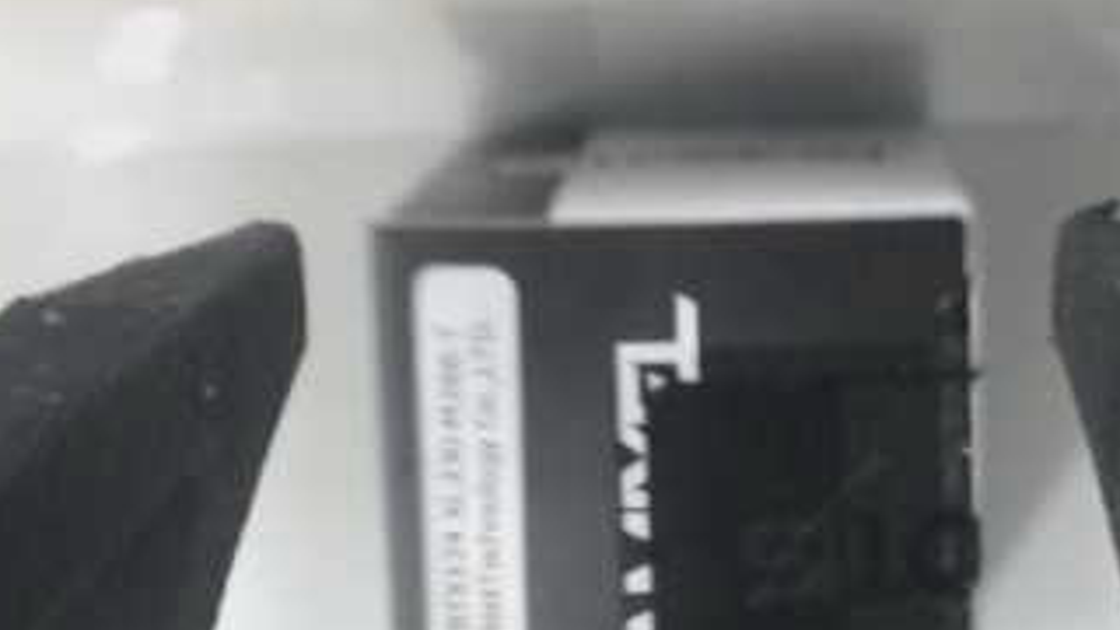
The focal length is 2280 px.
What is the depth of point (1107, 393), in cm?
14.0
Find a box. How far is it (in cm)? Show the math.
Location: (677, 355)
Opposite edges: (393, 525), (971, 515)
Size in pixels = √((971 − 393)² + (525 − 515)²) = 578 px
Physical size ≈ 4.5 cm
Distance from the camera = focal length × physical size / size in pixels = 2280 × 4.5 / 578 = 17.8 cm
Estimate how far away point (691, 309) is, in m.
0.174
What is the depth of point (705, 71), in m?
0.226
